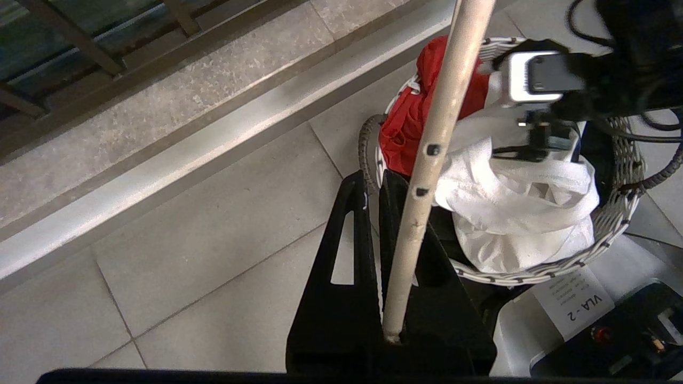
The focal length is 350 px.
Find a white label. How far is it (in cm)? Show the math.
Position in the image: (570, 301)
Edges: (548, 315), (598, 281)
Size in the image = sqrt((598 - 548)^2 + (315 - 281)^2) = 60 px
Real size ≈ 9.9 cm
Distance = focal length * real size / size in the image = 350 * 9.9 / 60 = 57.8 cm
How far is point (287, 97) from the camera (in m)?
0.736
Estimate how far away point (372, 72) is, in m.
0.825
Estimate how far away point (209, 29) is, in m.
0.539
